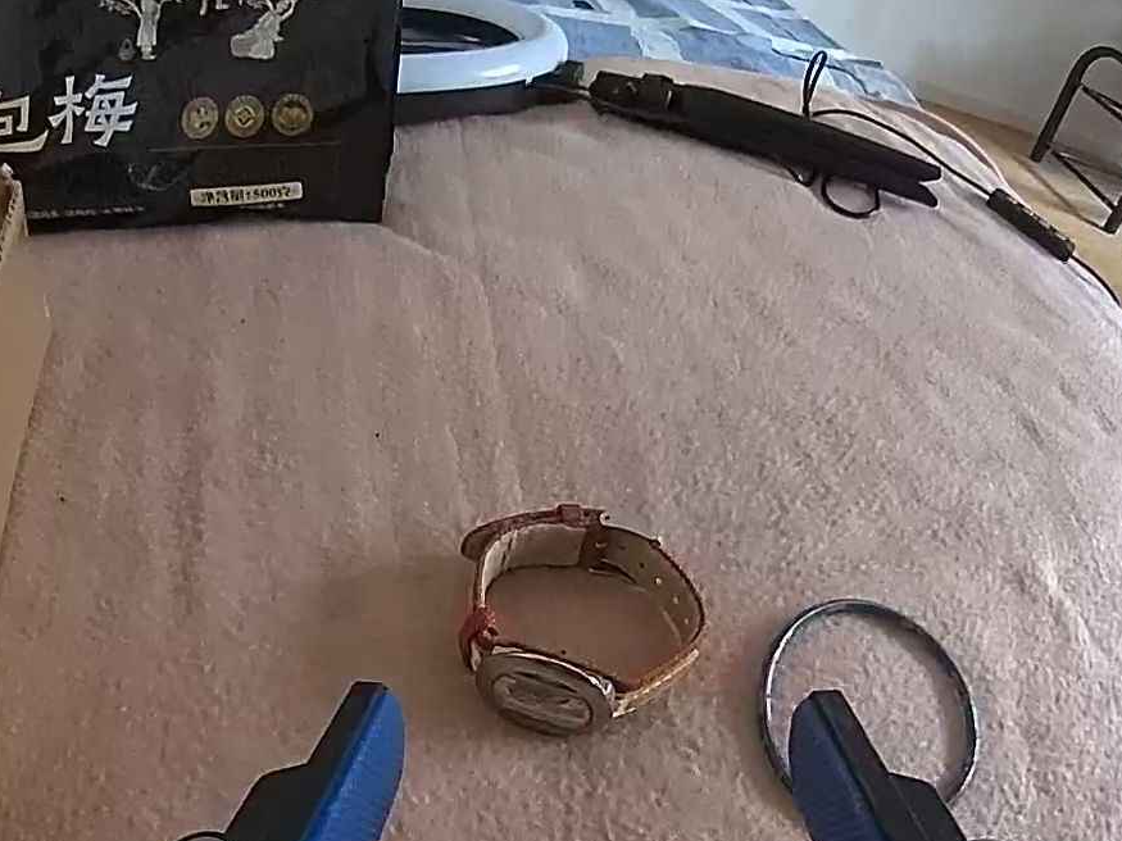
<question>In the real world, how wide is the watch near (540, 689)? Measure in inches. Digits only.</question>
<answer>2.4</answer>
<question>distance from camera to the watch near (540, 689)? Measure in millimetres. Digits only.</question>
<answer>177</answer>
